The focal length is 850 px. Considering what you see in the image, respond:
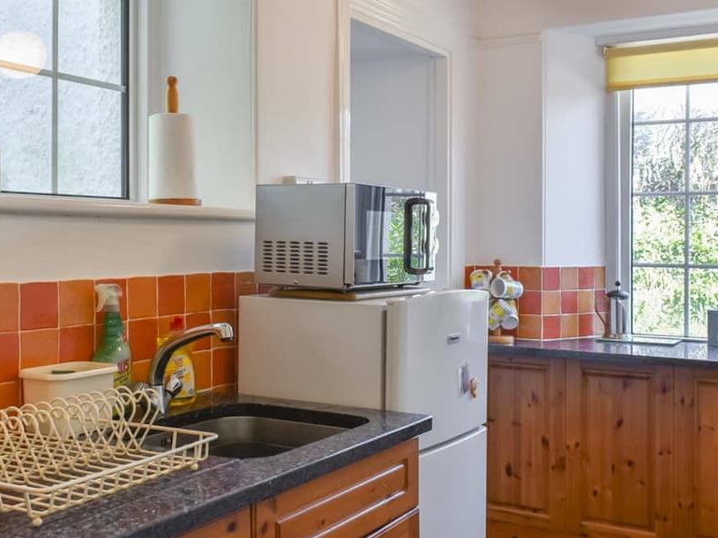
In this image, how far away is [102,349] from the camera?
6.14ft

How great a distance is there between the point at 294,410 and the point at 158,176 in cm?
68

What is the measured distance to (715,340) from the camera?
332 centimetres

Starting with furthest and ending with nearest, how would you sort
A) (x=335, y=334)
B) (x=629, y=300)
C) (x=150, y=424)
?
(x=629, y=300) → (x=335, y=334) → (x=150, y=424)

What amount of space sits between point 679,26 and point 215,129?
2126 mm

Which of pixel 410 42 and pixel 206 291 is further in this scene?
pixel 410 42

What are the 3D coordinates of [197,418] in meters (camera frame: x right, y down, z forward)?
(-0.38, 0.35, 1.97)

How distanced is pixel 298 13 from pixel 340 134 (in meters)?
0.41

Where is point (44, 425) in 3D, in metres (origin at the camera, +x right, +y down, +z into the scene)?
(-0.61, 0.30, 1.64)

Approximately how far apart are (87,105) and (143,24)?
0.33m

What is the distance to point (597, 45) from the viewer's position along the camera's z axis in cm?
370

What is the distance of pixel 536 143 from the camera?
3543 millimetres

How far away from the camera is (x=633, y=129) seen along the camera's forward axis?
3.74 m

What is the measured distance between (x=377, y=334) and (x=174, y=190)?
63 cm

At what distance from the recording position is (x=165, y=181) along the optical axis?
2.14 metres

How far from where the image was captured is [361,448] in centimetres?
170

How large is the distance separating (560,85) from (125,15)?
1925mm

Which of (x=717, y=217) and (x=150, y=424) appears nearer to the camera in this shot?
(x=150, y=424)

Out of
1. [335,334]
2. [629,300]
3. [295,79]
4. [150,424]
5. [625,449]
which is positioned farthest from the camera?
[629,300]

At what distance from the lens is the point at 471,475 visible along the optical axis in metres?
2.46

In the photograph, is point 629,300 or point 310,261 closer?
point 310,261

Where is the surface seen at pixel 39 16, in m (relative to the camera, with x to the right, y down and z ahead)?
(-0.80, -0.64, 2.10)

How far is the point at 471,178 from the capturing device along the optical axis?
366 cm
